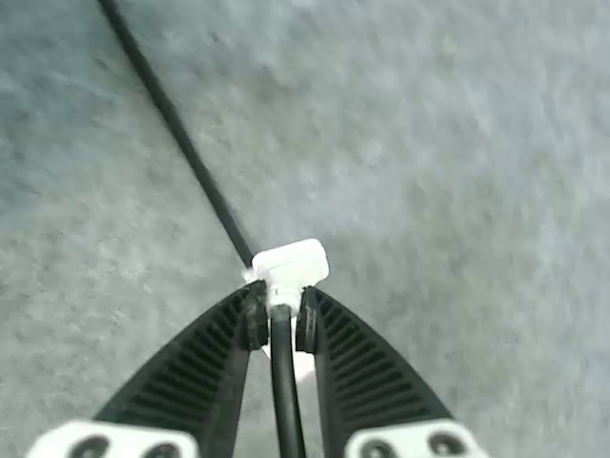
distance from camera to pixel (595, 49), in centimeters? 19.6 cm or so.
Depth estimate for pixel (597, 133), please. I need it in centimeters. Its depth is about 21.0 cm.
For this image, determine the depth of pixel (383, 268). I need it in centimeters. Its depth is about 21.6 cm.
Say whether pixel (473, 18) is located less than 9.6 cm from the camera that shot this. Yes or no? No
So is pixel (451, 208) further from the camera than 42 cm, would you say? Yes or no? No
